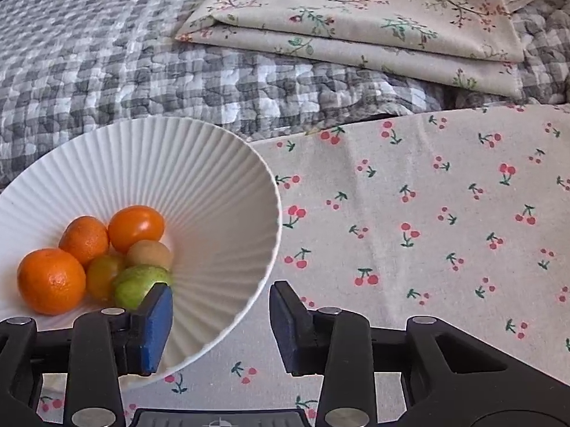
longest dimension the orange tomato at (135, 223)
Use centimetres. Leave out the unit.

3.7

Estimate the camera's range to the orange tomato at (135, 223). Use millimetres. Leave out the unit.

273

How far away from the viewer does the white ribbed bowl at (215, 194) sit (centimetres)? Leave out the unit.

28.5

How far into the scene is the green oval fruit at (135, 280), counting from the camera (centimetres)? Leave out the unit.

23.3

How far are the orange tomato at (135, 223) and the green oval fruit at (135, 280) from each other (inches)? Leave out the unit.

2.0

